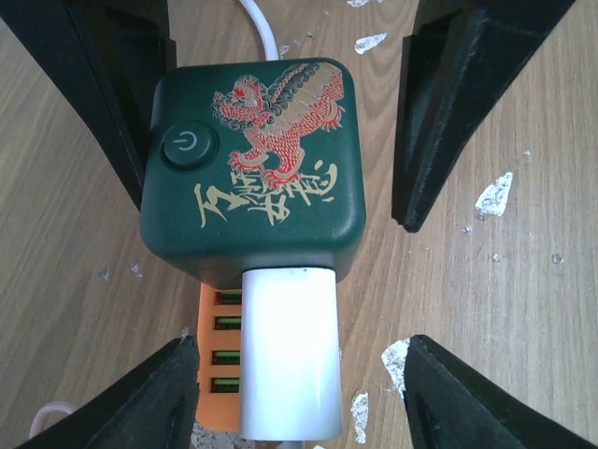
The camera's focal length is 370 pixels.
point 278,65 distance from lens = 10.1 centimetres
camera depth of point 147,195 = 9.2 centimetres
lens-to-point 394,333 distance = 16.3 centimetres
